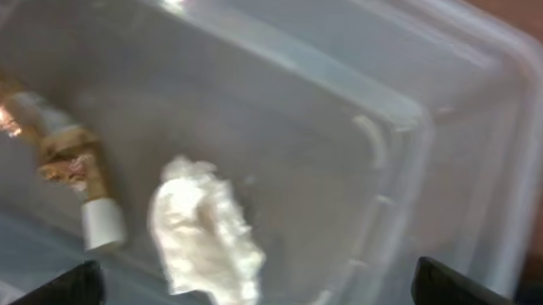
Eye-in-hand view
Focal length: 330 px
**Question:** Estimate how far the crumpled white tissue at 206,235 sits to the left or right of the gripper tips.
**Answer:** Roughly 0.028 meters to the left for the crumpled white tissue at 206,235.

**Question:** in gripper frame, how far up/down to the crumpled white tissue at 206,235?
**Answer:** The up/down offset of the crumpled white tissue at 206,235 from the tool axis, in gripper coordinates, is 0.036 meters down.

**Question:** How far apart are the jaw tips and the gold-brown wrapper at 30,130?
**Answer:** I'd put it at 0.167 meters.

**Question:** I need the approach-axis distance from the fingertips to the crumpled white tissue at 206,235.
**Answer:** Estimated 0.063 meters.

